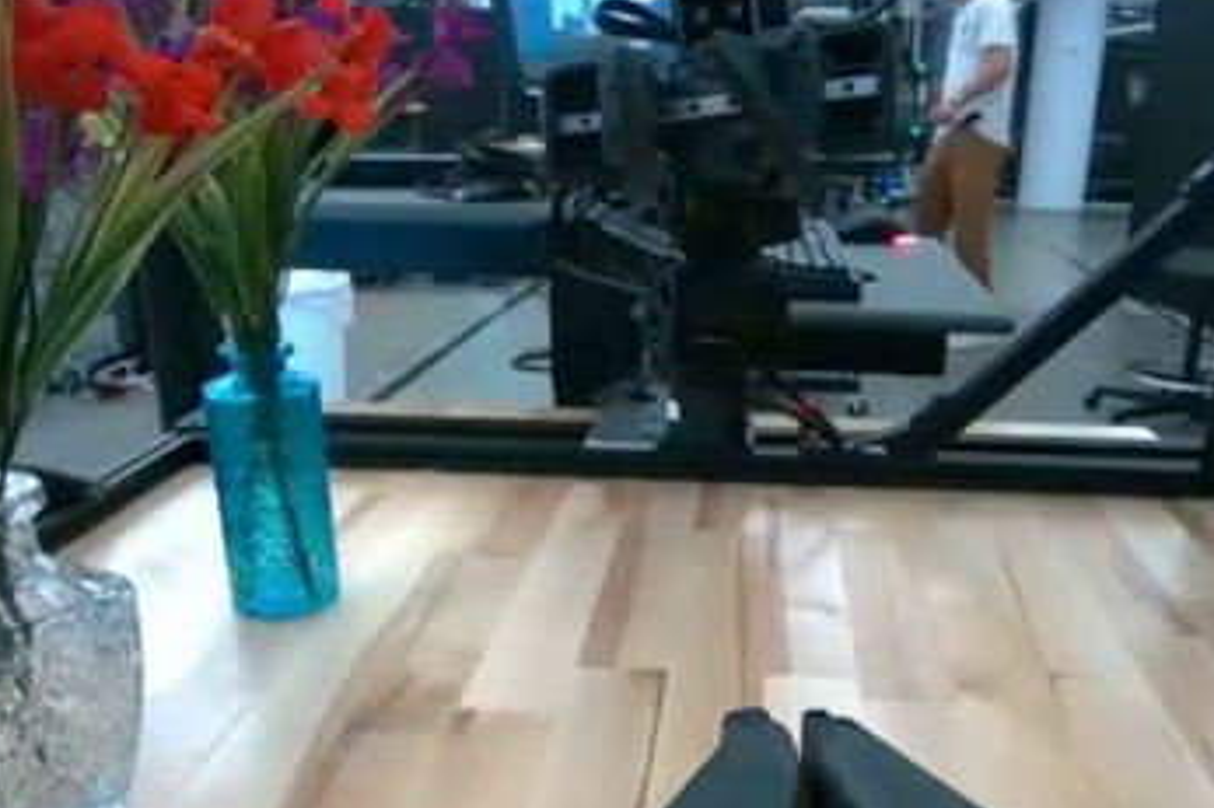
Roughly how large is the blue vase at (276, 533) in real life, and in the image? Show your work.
Physical size ≈ 11.3 cm
Edge pixels: (261, 392), (286, 618)
Size in pixels = √((286 - 261)² + (618 - 392)²) = 227 px
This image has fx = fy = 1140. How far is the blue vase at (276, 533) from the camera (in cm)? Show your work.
Distance from the camera = focal length · physical size / size in pixels = 1140 · 11.3 / 227 = 56.7 cm
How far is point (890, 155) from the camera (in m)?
0.58
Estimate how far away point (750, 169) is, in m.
0.61
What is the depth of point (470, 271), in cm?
105.7
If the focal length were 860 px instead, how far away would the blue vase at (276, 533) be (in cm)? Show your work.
Distance from the camera = focal length · physical size / size in pixels = 860 · 11.3 / 227 = 42.8 cm
